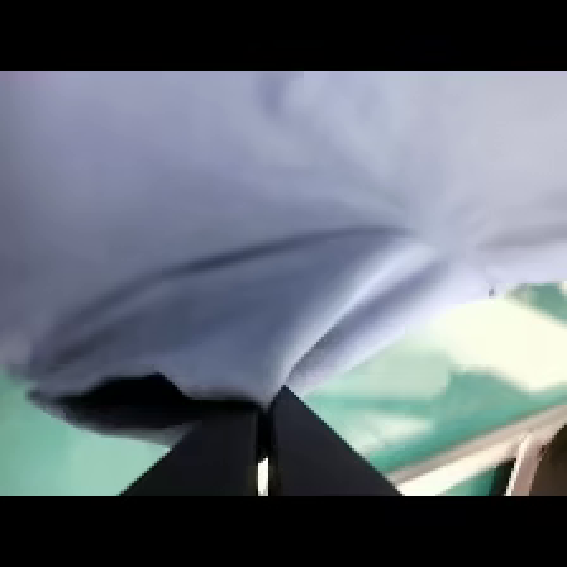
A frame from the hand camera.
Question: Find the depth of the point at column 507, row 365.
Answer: ~47.0 cm

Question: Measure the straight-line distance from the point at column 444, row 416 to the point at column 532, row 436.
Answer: ~15.5 cm

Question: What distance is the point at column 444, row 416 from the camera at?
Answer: ~44.3 cm

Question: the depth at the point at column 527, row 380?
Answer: ~50.1 cm

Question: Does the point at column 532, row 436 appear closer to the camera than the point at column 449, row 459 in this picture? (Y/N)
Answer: N

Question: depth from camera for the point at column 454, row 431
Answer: ~45.9 cm

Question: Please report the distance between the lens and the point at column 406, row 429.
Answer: ~41.9 cm

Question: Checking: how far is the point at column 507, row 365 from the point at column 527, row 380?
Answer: ~4.5 cm

